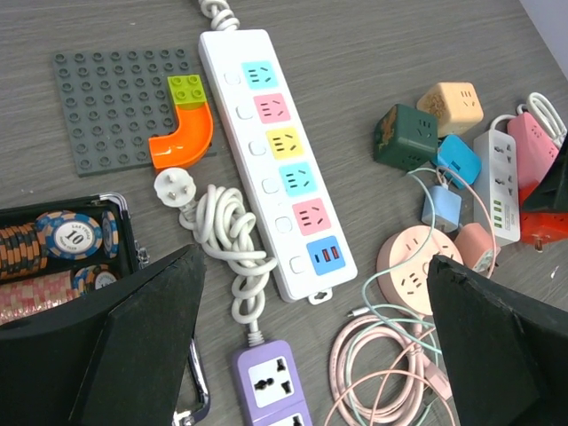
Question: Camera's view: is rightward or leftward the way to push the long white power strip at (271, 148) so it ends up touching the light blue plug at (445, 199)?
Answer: Rightward

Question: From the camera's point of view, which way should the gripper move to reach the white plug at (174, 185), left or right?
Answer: Left

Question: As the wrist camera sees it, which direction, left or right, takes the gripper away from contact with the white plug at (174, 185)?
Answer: Right

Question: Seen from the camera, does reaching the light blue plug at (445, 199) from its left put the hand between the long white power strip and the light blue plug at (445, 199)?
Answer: Yes

